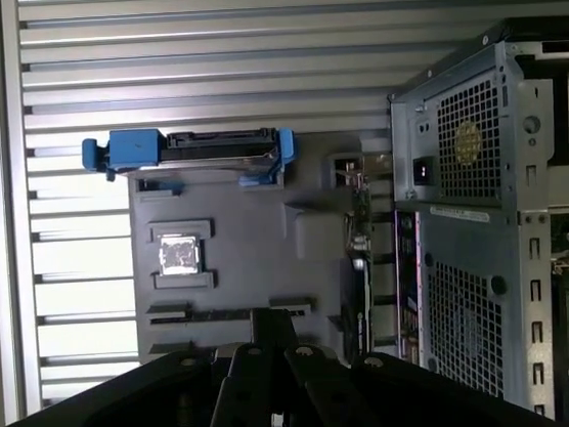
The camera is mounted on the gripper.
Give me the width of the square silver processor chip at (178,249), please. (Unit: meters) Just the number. 0.036
